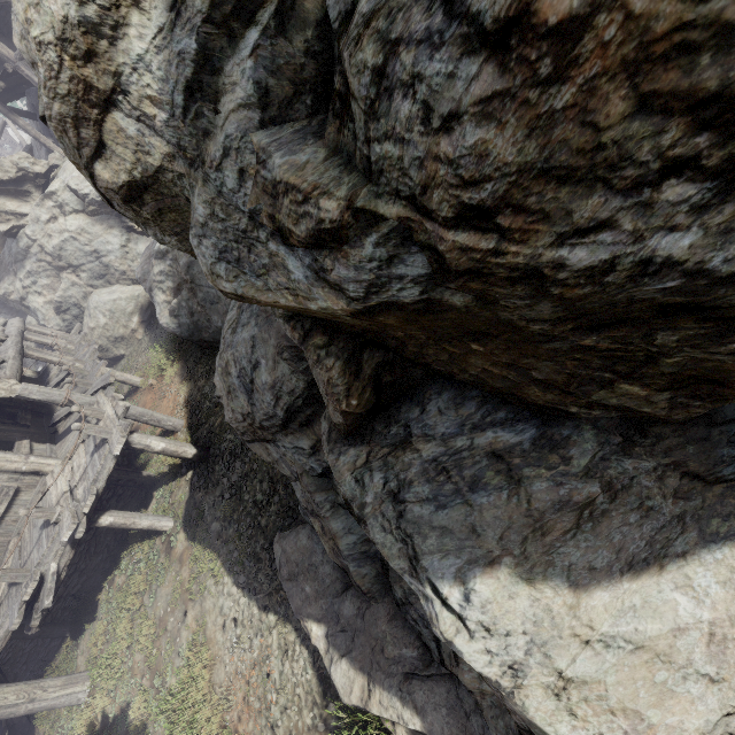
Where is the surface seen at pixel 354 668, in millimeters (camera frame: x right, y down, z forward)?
(-184, 4201, 5121)

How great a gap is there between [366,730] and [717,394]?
19.7 feet

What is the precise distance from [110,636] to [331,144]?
46.3 feet

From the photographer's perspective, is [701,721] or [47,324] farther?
[47,324]

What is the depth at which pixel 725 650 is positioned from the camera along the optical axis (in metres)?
2.15

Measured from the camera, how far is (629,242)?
3.47ft

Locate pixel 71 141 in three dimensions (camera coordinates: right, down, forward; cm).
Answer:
(-180, -138, 224)

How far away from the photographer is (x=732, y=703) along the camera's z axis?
2150 mm

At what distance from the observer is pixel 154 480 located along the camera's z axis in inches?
476

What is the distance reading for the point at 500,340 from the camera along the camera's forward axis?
75.0 inches

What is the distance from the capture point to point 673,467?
7.69ft

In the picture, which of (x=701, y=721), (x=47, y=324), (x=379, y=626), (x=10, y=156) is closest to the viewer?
(x=701, y=721)

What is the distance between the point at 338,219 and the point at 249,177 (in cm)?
55

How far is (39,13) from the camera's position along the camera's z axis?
74.2 inches

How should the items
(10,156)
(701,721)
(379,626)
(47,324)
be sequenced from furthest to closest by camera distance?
(47,324)
(10,156)
(379,626)
(701,721)

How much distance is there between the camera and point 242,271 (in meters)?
1.99

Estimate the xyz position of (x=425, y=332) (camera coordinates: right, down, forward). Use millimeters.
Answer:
(321, -194, 2037)

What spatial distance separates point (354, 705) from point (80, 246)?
20.4 metres

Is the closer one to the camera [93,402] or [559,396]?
[559,396]

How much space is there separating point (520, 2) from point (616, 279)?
2.51ft

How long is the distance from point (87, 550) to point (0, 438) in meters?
4.21

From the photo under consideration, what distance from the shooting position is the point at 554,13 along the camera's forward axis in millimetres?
794

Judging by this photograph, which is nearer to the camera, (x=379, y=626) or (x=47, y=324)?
(x=379, y=626)
